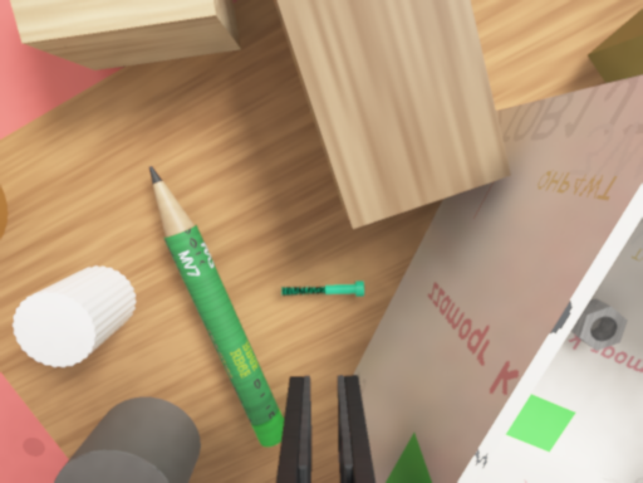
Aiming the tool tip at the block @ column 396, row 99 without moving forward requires 1.8 cm to the right and 8.2 cm up.
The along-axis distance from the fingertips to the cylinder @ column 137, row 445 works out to 2.6 cm.
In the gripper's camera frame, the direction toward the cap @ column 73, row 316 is up.
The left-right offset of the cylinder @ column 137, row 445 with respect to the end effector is 6.7 cm to the left.
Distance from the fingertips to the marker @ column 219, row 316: 5.8 cm.
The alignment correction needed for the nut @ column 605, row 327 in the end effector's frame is 11.1 cm to the right and 0.0 cm up.
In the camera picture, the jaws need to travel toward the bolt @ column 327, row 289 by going up.
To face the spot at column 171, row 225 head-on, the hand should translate 5.4 cm to the left and 4.2 cm up.
